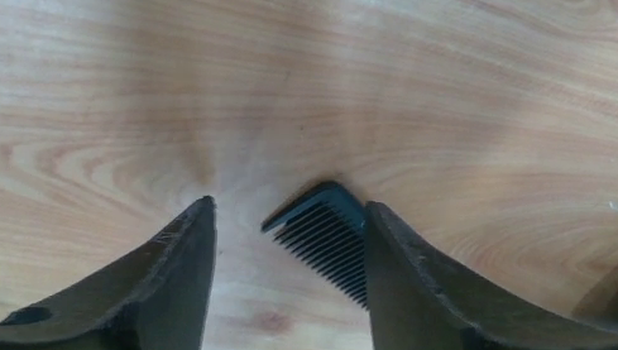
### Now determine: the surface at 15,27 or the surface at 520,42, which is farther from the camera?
the surface at 520,42

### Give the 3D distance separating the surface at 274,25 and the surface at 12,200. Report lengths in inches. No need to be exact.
around 3 inches

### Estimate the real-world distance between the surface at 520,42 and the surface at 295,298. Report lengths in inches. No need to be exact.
around 4 inches

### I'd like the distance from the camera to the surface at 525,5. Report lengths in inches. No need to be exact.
around 5 inches

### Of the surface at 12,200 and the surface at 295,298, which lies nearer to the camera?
the surface at 12,200

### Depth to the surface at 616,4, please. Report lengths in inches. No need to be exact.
around 5 inches

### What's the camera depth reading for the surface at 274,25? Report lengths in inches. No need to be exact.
around 5 inches

